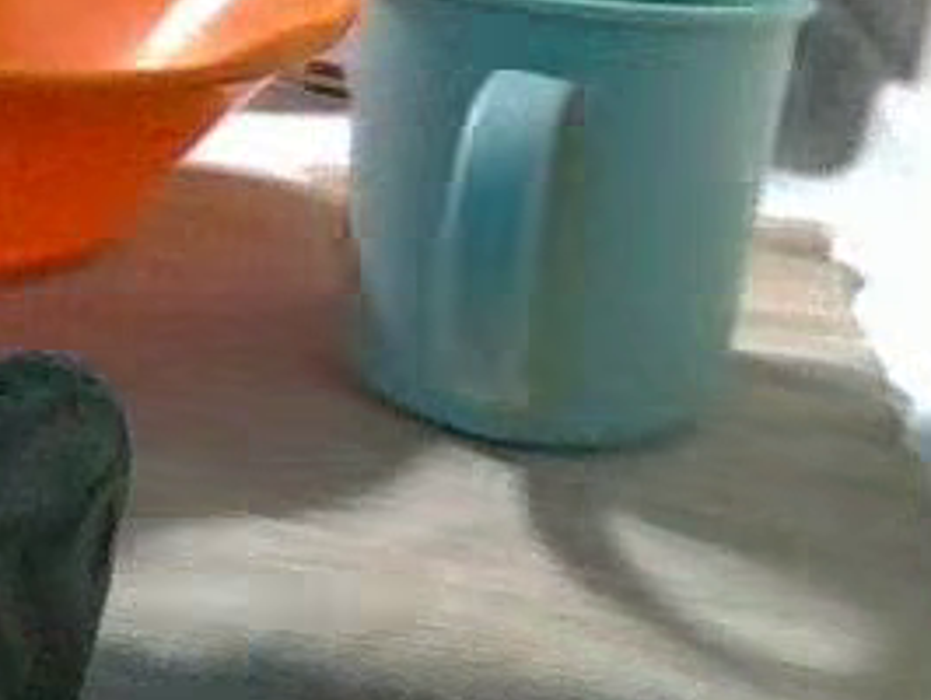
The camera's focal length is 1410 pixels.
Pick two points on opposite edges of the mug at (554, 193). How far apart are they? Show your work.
Physical span ≈ 7.0 cm
Edges: (350, 173), (754, 213)
Span in pixels = √((754 - 350)² + (213 - 173)²) = 406 px
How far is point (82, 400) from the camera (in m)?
0.09
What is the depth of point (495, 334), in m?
0.22
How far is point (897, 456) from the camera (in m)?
0.26
